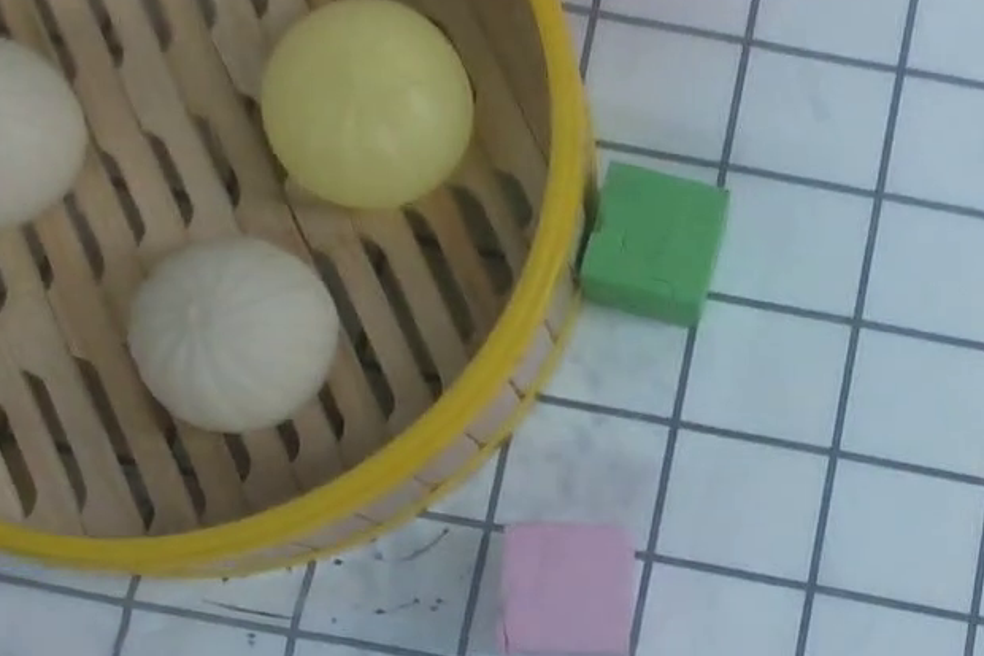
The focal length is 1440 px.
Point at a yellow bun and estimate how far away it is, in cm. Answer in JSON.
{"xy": [367, 97], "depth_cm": 38.1}
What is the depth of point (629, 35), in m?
0.449
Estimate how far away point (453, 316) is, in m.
0.412
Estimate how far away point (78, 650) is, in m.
0.419
